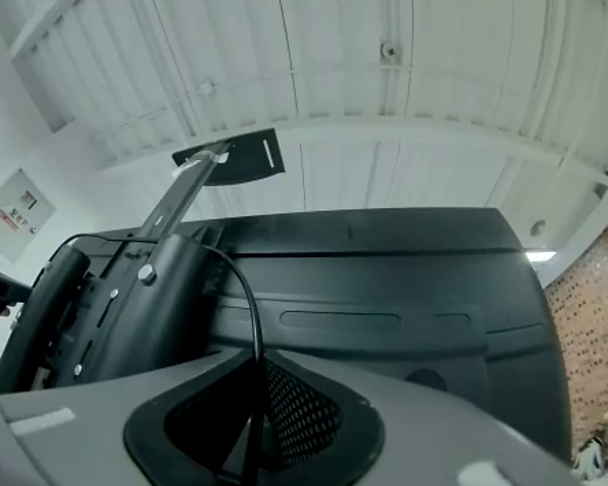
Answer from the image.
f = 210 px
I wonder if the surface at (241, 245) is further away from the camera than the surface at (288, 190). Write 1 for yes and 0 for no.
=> 0
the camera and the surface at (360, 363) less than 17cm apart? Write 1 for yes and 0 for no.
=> 1
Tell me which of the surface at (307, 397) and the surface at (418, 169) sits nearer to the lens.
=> the surface at (307, 397)
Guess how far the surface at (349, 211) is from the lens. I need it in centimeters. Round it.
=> 35cm
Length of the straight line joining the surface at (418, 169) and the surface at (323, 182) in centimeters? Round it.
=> 77cm
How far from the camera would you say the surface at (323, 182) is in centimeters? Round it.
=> 175cm
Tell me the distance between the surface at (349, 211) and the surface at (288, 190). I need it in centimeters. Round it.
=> 154cm
